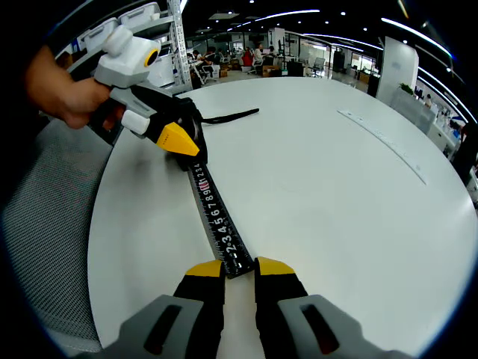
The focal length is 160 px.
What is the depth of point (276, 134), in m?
0.25
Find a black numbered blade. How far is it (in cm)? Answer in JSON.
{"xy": [229, 250], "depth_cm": 11.8}
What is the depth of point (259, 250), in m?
0.13
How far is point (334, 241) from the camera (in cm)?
12.6
